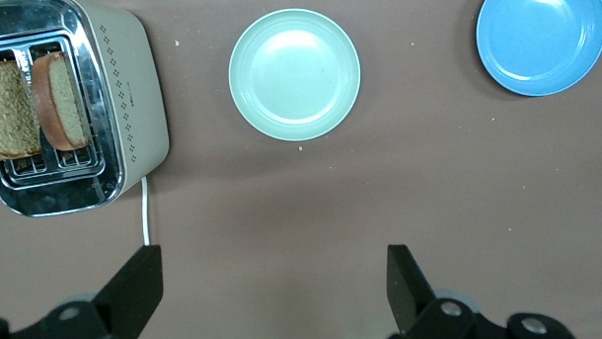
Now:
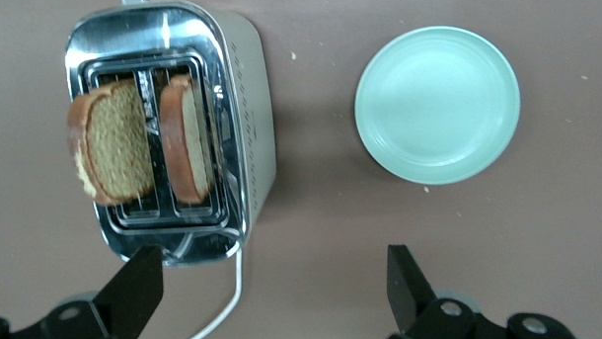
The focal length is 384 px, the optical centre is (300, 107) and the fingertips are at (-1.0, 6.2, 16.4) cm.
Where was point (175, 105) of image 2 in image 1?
[42, 69]
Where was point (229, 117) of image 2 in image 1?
[97, 82]
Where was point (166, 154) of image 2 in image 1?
[37, 109]
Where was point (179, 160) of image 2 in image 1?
[47, 112]
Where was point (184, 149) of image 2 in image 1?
[51, 103]
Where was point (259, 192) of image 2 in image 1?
[139, 150]
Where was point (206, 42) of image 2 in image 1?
[73, 23]
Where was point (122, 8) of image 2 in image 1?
out of view
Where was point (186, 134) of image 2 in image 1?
[54, 92]
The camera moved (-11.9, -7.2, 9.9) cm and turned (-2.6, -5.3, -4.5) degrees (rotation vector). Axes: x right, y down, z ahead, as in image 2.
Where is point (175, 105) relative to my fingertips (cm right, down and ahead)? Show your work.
In image 1: (42, 69)
Lens distortion: small
Corrected for the turn = (42, 69) rotated by (2.6, 5.3, 4.5) degrees = (93, 36)
Parallax in x = 93 − 175 = -82 px
Pixels from centre = 93 − 300 = -207 px
Depth = (focal length × move right − pixels from centre × move ahead) ÷ parallax = (384 × (-11.9) − (-207) × 9.9) ÷ (-82) = (-4569.6 − (-2049.3)) ÷ (-82) = -2520.3 ÷ (-82) = 30.7 cm
Right of the camera = (x − centre x) × depth ÷ focal length = (175 − 300) × 30.7 ÷ 384 = -10.0 cm
Down from the camera = (y − centre y) × depth ÷ focal length = (105 − 107) × 30.7 ÷ 384 = -0.2 cm
Offset = (right, down, depth) − fingertips = (-10.0, -0.2, 30.7) − (-1.0, 6.2, 16.4) = (-9.0, -6.4, 14.3) cm
Between the fingers? no
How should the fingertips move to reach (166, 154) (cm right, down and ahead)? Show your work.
In image 1: (37, 109)
Lens distortion: small
Corrected for the turn = (37, 109) rotated by (2.6, 5.3, 4.5) degrees = (87, 74)
Parallax in y = 74 − 154 = -80 px
Pixels from centre = 74 − 107 = -33 px
Depth = (focal length × move down − pixels from centre × move ahead) ÷ parallax = (384 × (-7.2) − (-33) × 9.9) ÷ (-80) = (-2764.8 − (-326.7)) ÷ (-80) = -2438.1 ÷ (-80) = 30.5 cm
Right of the camera = (x − centre x) × depth ÷ focal length = (166 − 300) × 30.5 ÷ 384 = -10.6 cm
Down from the camera = (y − centre y) × depth ÷ focal length = (154 − 107) × 30.5 ÷ 384 = 3.7 cm
Offset = (right, down, depth) − fingertips = (-10.6, 3.7, 30.5) − (-1.0, 6.2, 16.4) = (-9.6, -2.5, 14.1) cm
Between the fingers? no
